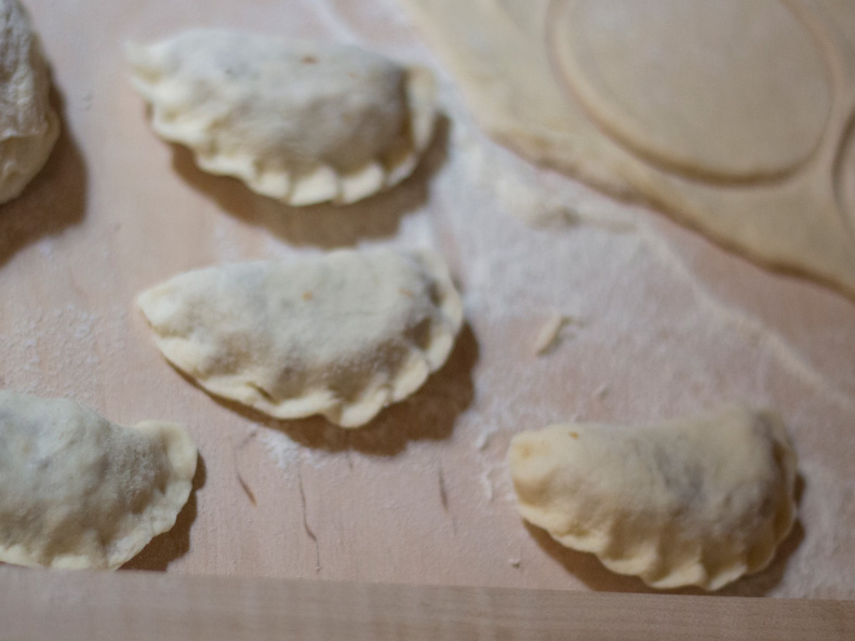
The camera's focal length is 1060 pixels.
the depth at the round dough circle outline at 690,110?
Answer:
33.9 centimeters
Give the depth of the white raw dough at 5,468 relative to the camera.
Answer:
22.6 centimeters
